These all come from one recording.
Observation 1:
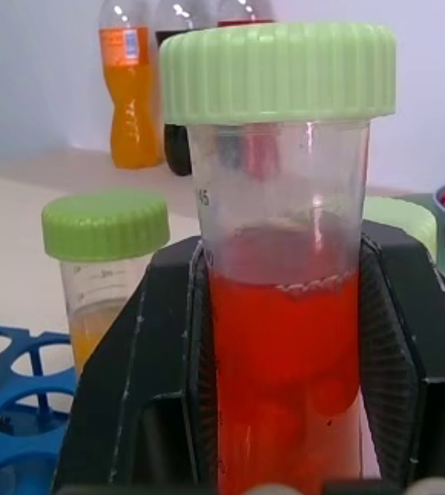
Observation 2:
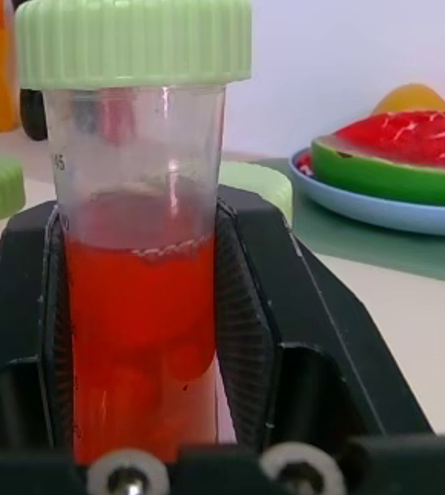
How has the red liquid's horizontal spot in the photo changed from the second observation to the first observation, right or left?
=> right
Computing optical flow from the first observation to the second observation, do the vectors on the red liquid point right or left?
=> left
